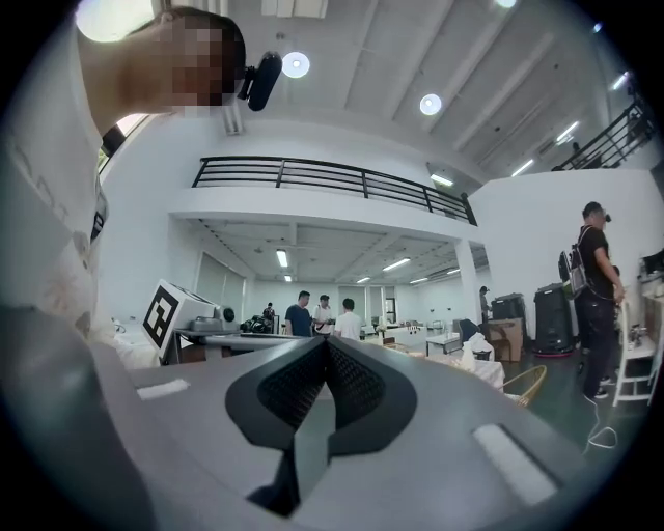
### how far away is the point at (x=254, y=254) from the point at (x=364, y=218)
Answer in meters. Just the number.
3.46

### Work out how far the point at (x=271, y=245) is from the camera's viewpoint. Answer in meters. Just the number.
3.55

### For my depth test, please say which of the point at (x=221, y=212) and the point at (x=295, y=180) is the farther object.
point at (x=295, y=180)

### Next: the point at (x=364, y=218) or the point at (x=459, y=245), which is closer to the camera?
point at (x=364, y=218)

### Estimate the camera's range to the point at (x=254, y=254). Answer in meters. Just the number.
4.40

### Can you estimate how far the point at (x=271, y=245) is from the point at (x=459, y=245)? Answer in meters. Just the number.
4.21

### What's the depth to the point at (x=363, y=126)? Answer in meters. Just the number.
3.21

